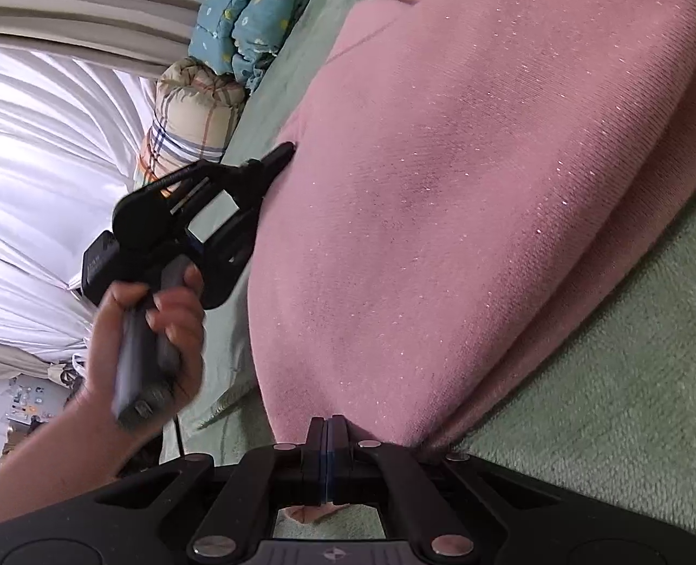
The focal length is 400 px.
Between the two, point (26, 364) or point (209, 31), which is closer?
point (209, 31)

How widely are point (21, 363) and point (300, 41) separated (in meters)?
2.914

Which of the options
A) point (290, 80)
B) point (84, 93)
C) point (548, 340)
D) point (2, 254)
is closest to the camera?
point (548, 340)

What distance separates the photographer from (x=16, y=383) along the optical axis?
2.193m

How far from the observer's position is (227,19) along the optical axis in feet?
3.515

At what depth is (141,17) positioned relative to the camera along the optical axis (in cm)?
128.0

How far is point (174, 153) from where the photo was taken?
127.4cm

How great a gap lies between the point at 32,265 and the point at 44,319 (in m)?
0.424

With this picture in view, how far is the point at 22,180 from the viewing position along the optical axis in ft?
5.292

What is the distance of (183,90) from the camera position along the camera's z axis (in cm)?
119.5

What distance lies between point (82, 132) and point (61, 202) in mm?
465

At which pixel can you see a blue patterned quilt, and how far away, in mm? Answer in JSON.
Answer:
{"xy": [248, 5], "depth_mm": 1044}

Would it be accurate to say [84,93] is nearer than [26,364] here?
Yes

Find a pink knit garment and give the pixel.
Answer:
[470,200]

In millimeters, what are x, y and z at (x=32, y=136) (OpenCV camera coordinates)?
(-1558, -808, 1472)

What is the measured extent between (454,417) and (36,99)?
7.298ft

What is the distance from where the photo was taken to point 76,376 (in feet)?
7.866

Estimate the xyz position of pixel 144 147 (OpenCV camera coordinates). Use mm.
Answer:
(-791, -558, 1390)

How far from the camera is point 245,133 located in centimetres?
90.2

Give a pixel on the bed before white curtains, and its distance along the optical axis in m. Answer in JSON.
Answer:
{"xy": [10, 172], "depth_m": 1.560}
